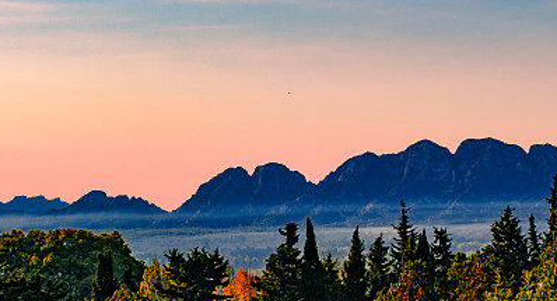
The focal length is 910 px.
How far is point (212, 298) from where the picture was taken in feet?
239

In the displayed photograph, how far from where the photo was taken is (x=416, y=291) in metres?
42.1

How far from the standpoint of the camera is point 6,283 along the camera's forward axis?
80.6 meters

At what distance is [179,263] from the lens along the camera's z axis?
77.8 meters

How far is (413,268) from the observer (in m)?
44.0
